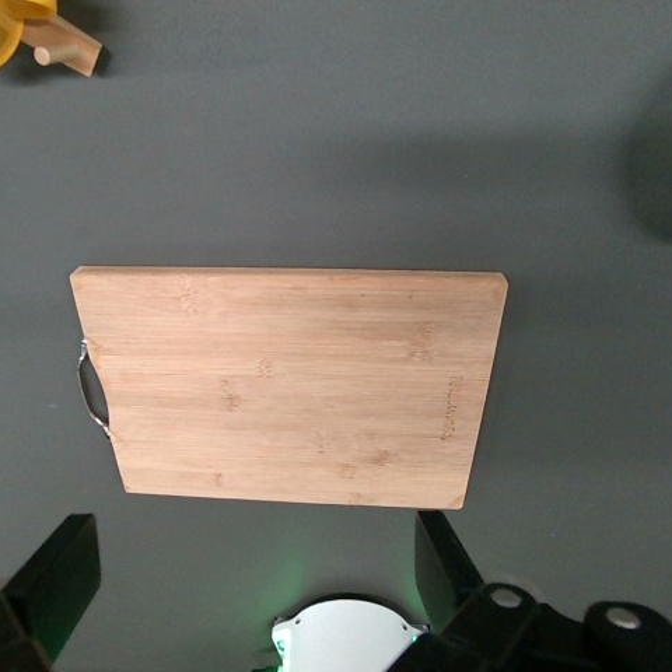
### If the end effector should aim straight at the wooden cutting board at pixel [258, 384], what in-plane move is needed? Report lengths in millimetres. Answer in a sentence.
Pointing the fingers straight at the wooden cutting board calls for a shift of 19 mm to the left and 1 mm up.

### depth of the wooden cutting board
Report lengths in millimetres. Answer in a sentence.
Seen from the camera, the wooden cutting board lies at a depth of 455 mm.

